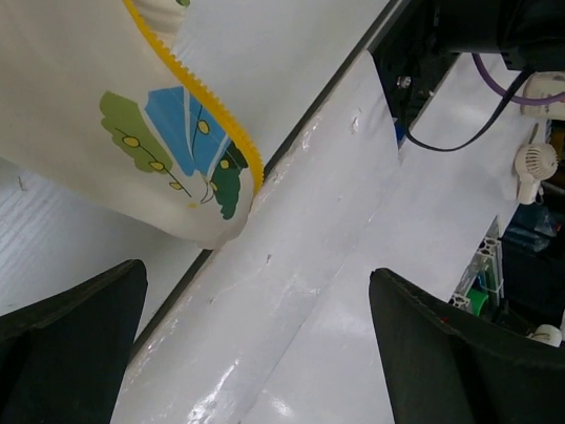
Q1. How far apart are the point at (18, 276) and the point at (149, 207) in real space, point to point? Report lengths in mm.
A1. About 84 mm, straight-line.

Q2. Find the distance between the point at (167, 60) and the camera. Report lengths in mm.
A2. Roughly 128 mm from the viewpoint.

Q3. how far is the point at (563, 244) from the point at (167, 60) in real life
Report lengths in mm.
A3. Approximately 3891 mm.

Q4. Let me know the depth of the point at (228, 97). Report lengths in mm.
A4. 243 mm, roughly.

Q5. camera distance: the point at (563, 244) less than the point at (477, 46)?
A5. Nope

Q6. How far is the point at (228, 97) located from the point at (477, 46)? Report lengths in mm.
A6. They're about 231 mm apart.

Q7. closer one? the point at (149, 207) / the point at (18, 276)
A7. It looks like the point at (149, 207) is nearer.

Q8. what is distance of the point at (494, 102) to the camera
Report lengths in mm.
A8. 565 mm.

